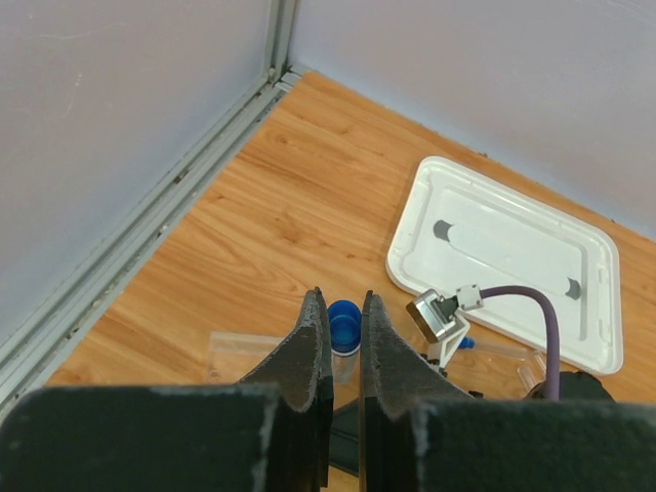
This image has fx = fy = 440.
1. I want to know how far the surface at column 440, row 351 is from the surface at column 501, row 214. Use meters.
0.282 meters
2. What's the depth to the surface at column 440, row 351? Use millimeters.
369 millimeters
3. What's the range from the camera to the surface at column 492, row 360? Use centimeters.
46.4 centimeters
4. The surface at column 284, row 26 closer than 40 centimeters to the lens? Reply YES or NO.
NO
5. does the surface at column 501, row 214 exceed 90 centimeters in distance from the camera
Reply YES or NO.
NO
